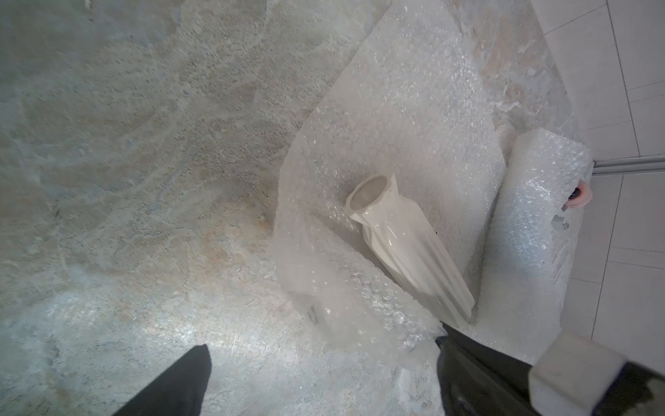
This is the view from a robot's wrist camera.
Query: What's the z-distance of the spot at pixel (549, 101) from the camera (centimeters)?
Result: approx. 44.4 centimeters
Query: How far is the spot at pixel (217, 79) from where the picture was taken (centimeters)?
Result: approx. 16.6 centimeters
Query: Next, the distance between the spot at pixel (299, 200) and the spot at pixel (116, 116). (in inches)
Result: approx. 5.0 inches
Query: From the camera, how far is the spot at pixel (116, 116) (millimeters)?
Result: approx. 139 millimeters
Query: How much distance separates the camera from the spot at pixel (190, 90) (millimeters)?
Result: approx. 157 millimeters
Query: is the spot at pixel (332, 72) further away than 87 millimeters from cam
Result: yes
